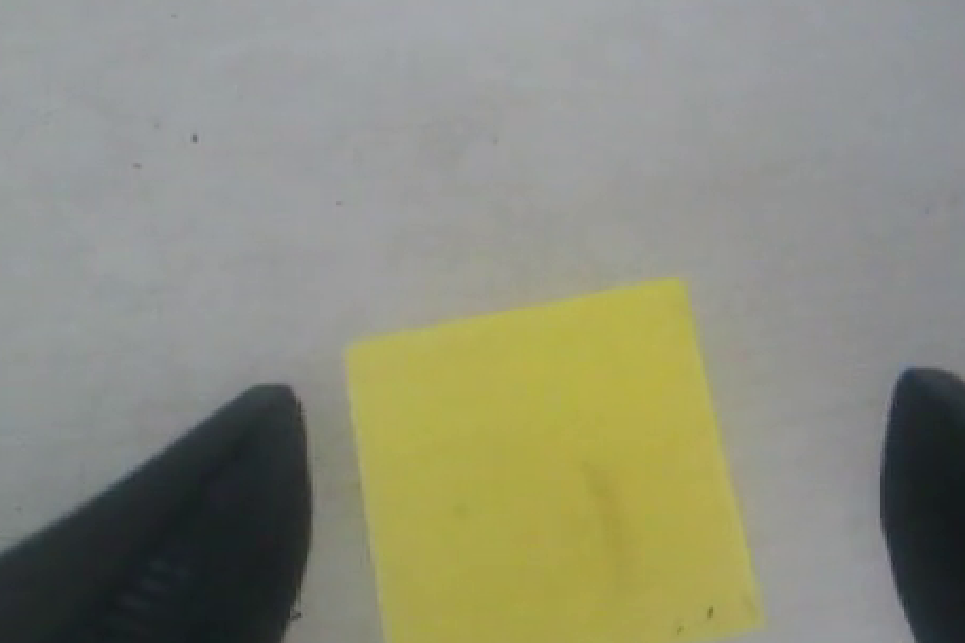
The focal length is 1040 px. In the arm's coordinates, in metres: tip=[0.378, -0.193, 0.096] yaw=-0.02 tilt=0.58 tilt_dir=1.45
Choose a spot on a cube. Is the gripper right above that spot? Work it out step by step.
Cube: pixel (551, 491)
Going straight down, the gripper lands at: (597, 493)
Gap right in the picture ≈ -0.007 m
Gap up in the picture ≈ 0.001 m
Picture right, in the arm's axes = (cos(yaw), sin(yaw)) = (cos(-0.02), sin(-0.02)) = (1.000, -0.020)
Picture up, in the arm's axes = (-sin(yaw), cos(yaw)) = (0.020, 1.000)
Move = gap right · picture right + gap up · picture up = -0.007 · (1.000, -0.020) + 0.001 · (0.020, 1.000) = (-0.007, 0.001) m
Target = tip + move = (0.378, -0.193) + (-0.007, 0.001) = (0.371, -0.192) m
Distance to move = √((-0.007)² + 0.001²) = 0.007 m
Lined up (within 0.02 m)? 0.007 < 0.02, so yes
